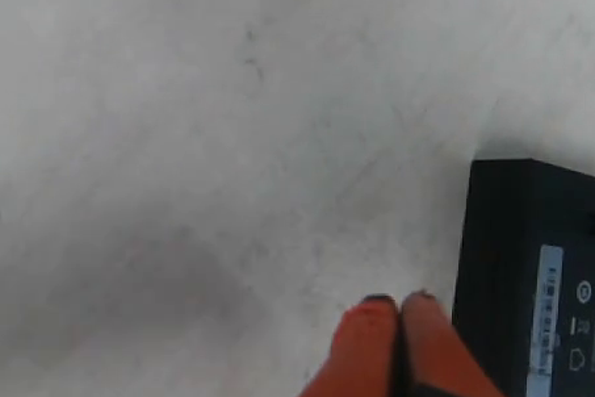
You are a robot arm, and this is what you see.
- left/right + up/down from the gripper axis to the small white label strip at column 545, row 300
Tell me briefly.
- Go 39 mm right and 22 mm down.
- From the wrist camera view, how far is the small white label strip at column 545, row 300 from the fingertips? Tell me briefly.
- Around 66 mm, I'd say.
